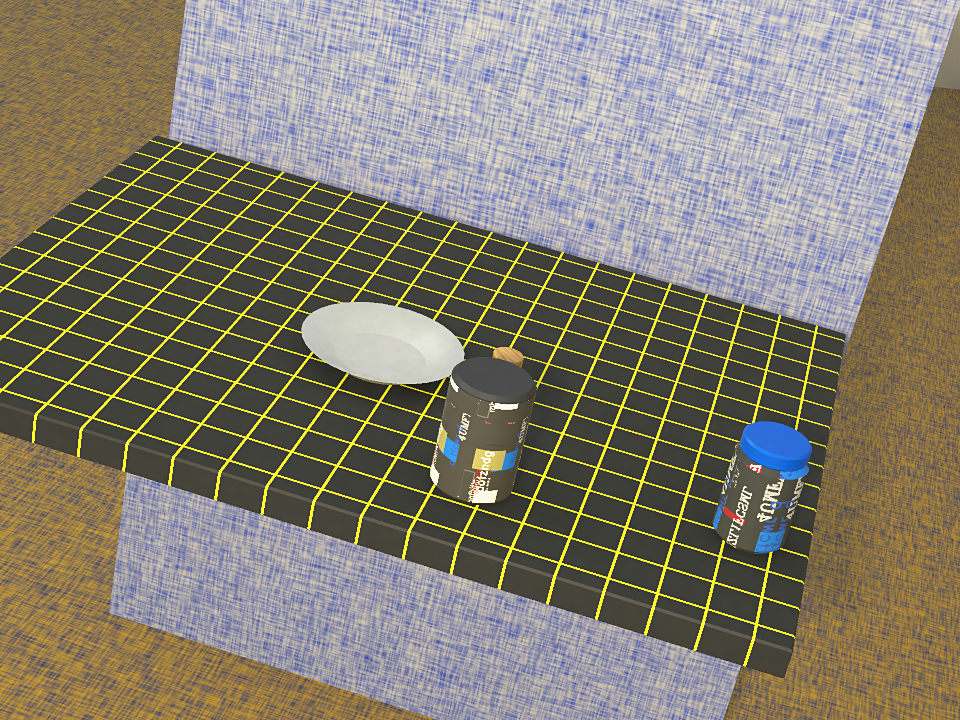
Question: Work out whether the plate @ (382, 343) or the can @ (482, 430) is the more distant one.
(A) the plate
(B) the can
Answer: A

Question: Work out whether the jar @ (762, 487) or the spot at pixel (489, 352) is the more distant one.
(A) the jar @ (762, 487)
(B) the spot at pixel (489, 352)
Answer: B

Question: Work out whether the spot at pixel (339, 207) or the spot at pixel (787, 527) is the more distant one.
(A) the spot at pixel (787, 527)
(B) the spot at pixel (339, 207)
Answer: B

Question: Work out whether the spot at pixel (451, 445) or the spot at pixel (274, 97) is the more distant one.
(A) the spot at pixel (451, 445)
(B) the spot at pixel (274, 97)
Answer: B

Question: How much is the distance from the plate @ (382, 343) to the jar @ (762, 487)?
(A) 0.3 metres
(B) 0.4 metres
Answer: B

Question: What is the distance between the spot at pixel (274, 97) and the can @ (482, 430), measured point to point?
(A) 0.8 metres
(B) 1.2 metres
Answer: A

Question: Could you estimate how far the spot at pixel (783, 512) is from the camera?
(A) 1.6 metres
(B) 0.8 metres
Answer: A

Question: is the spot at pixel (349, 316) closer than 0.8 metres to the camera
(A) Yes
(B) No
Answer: B

